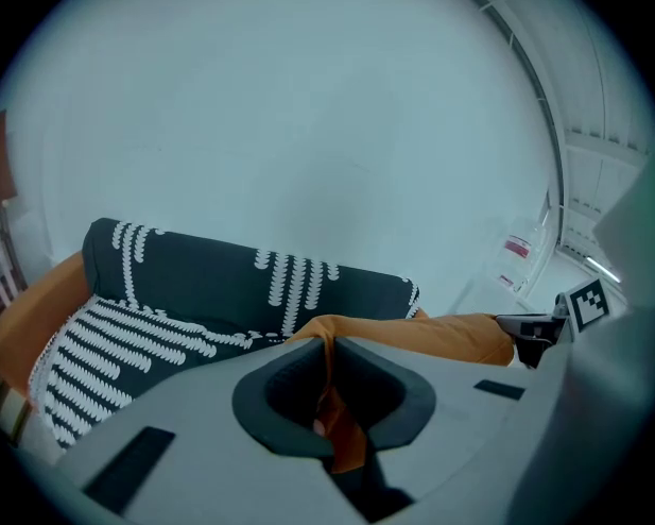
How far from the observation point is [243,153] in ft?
1.29

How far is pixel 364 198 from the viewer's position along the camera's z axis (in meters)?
0.55

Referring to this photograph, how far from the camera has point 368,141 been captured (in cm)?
45.3

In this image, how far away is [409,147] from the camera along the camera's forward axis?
19.06 inches

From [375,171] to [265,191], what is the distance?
14.83 inches

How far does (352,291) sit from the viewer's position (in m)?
0.64

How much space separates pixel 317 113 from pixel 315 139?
0.283ft

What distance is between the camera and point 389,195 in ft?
1.84

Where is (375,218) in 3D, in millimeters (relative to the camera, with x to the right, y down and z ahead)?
(184, -170, 594)

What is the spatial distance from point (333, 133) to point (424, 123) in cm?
37.8

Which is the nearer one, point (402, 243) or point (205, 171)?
point (205, 171)

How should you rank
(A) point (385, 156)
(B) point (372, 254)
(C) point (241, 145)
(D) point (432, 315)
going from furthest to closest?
1. (D) point (432, 315)
2. (B) point (372, 254)
3. (A) point (385, 156)
4. (C) point (241, 145)

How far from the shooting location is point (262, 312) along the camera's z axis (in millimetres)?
549

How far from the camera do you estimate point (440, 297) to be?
0.99m

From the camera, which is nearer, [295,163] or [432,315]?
[295,163]

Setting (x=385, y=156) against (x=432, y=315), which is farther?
(x=432, y=315)

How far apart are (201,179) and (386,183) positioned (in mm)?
630

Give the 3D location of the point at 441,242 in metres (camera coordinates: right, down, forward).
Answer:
(0.601, -0.102, 0.746)

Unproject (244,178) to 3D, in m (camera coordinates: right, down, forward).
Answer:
(-0.254, -0.258, 0.427)

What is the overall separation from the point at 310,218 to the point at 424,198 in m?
0.49

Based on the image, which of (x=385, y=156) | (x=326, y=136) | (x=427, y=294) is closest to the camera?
(x=326, y=136)

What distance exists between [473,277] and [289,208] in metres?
1.41

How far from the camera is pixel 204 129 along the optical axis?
321 millimetres
